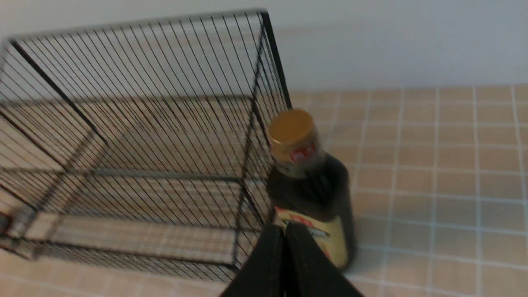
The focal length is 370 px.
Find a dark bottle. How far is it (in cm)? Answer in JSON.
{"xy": [308, 192], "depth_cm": 28.1}
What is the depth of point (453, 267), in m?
0.40
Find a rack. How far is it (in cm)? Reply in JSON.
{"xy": [142, 101], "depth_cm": 71.3}
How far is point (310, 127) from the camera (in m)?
0.25
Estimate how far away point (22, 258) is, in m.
0.56
